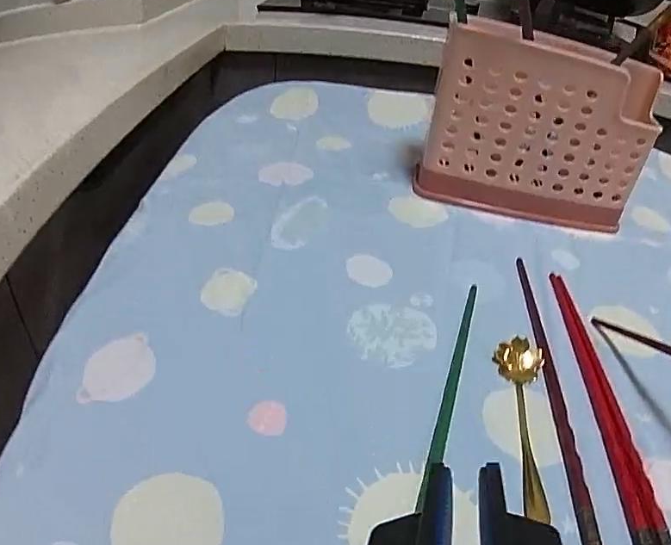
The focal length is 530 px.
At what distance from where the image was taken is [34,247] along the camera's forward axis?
342 mm

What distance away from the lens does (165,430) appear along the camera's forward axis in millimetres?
235

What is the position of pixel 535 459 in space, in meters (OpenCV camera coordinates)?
(0.094, 0.090, 0.230)

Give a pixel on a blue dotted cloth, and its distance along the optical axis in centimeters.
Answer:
(204, 330), 28.6 centimeters

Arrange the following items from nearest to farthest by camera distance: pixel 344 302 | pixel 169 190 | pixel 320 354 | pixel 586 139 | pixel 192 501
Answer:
pixel 192 501
pixel 320 354
pixel 344 302
pixel 586 139
pixel 169 190

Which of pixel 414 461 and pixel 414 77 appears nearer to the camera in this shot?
pixel 414 461

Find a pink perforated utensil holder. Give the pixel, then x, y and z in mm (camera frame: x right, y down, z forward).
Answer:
(537, 141), at (150, -104, 377)

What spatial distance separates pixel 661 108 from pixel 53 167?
79.6 cm

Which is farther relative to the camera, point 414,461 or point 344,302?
point 344,302

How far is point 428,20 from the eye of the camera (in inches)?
29.95

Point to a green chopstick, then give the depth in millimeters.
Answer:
[450, 387], 266 millimeters

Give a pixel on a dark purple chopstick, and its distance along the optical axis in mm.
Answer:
(555, 407), 254 mm

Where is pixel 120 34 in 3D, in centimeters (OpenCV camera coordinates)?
(-31.7, -33.3, 64.8)

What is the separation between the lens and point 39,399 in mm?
244

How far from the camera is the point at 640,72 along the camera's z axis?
1.235 ft

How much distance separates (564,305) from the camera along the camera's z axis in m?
0.324

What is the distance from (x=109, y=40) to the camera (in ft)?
2.026

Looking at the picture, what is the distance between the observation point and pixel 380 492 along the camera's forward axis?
21.6cm

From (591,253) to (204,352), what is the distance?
0.972ft

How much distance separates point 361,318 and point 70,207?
0.835 feet

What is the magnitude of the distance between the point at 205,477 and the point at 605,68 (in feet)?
1.194
